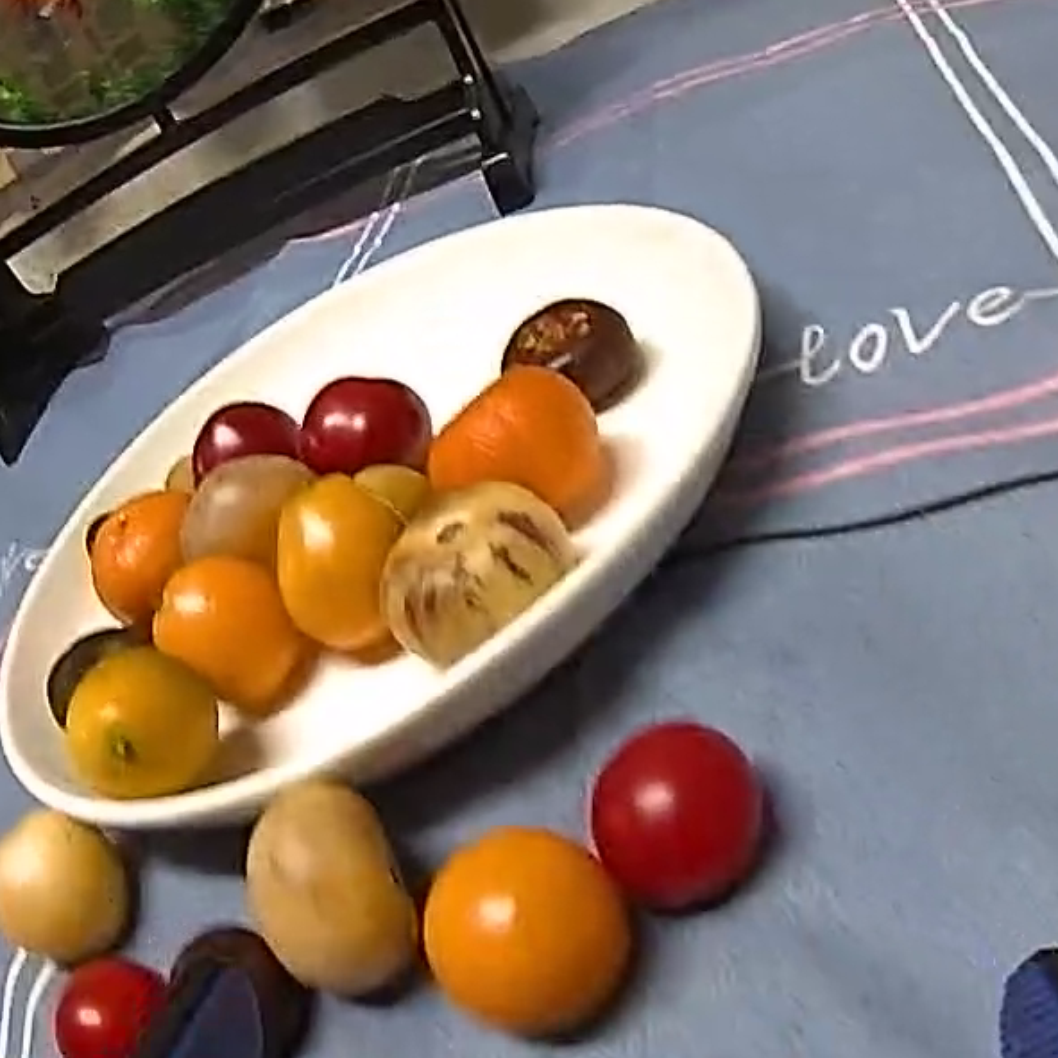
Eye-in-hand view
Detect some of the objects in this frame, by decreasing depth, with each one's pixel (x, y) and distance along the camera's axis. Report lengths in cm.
- red cherry: [247, 428], 32.6 cm
- brown chestnut: [582, 341], 30.4 cm
- red cherry: [353, 425], 30.2 cm
- red cherry: [677, 811], 18.6 cm

